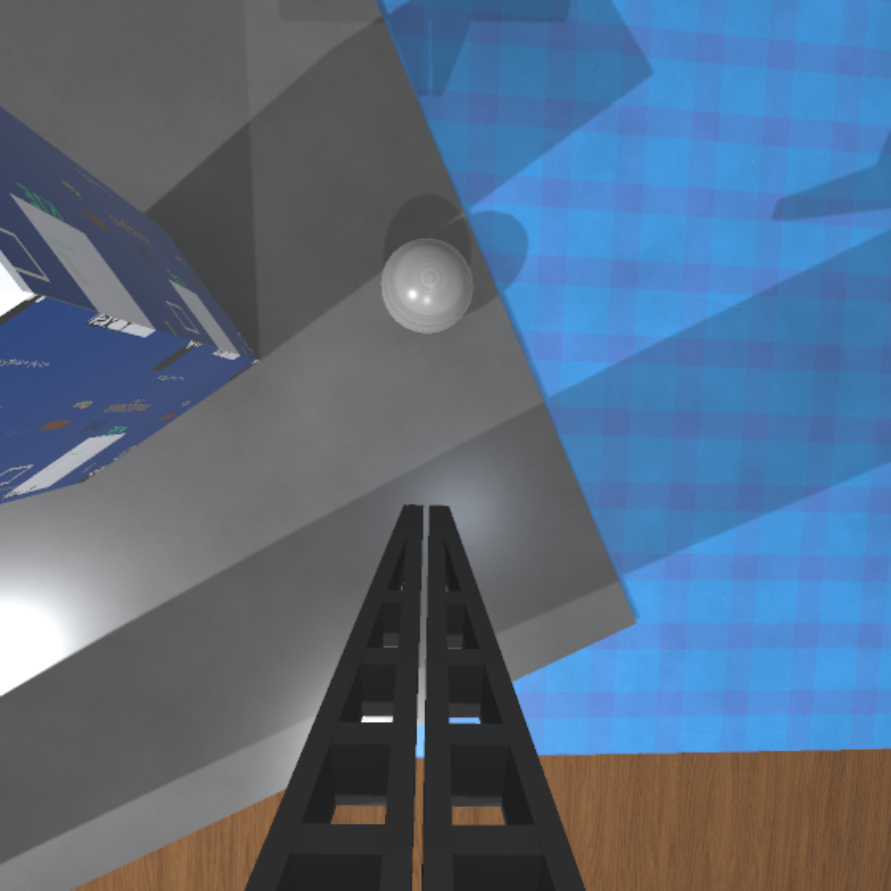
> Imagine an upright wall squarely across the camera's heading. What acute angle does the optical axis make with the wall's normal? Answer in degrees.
83
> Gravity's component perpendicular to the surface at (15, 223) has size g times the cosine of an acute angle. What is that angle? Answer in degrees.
90
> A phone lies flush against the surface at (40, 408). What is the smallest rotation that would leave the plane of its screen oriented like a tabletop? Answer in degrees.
90
